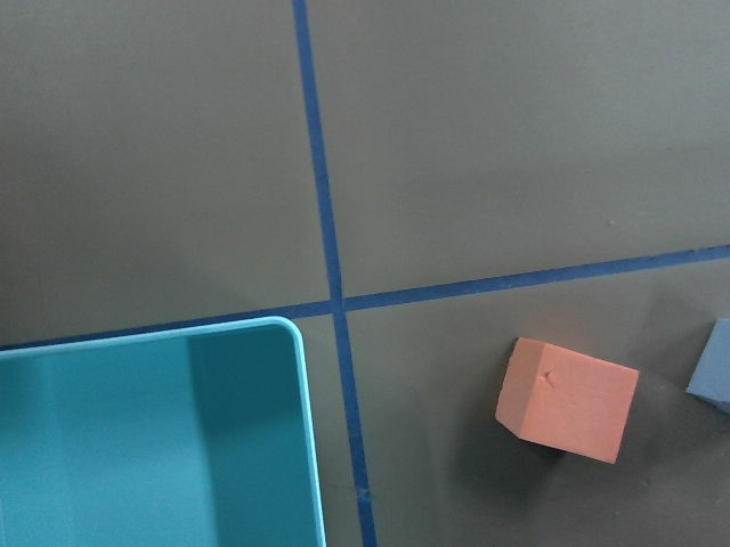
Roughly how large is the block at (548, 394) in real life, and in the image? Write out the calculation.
Actual size ~ 8.1 cm
Edges: (503, 382), (626, 416)
Size in pixels = sqrt((626 - 503)**2 + (416 - 382)**2) = 128 px
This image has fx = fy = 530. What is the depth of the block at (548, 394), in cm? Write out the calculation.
Distance = focal length * actual size / size in pixels = 530 * 8.1 / 128 = 33.5 cm
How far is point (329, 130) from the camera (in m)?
0.386
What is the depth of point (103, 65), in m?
0.380
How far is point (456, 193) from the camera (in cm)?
38.8
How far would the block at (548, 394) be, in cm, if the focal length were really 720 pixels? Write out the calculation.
Distance = focal length * actual size / size in pixels = 720 * 8.1 / 128 = 45.6 cm
